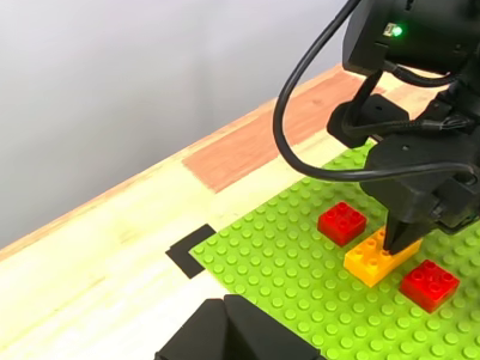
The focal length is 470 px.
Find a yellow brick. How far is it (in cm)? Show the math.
Pixel: (366, 261)
Edge pixels: (370, 237), (394, 268)
Span in pixels = √((394 − 370)² + (268 − 237)²) = 39 px
Physical span ≈ 3.4 cm
Depth = focal length × physical span ÷ span in pixels = 470 × 3.4 ÷ 39 = 41.0 cm
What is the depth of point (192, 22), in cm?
110.5
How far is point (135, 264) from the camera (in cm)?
47.6
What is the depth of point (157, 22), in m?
1.054
